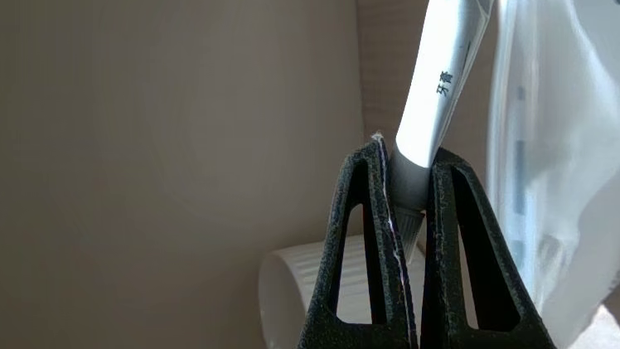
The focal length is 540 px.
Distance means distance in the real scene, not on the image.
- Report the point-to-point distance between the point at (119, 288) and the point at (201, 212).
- 7.4 centimeters.
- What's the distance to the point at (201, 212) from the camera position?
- 39.6 centimeters.
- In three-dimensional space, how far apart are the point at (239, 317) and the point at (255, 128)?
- 14.3 centimeters.
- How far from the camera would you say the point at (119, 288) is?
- 37.8 centimeters.
